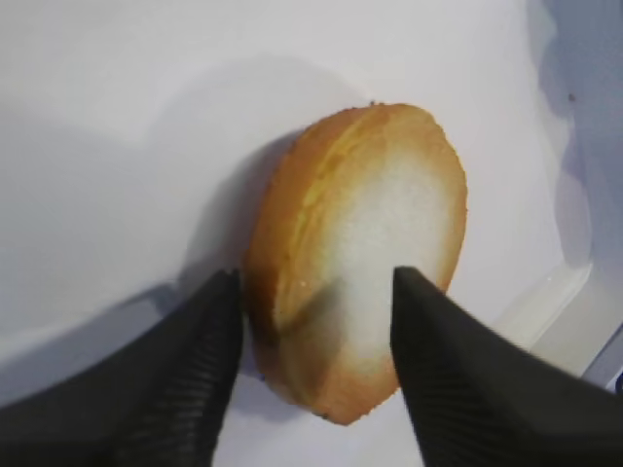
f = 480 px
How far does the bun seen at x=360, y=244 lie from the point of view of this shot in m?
Approximately 0.125 m

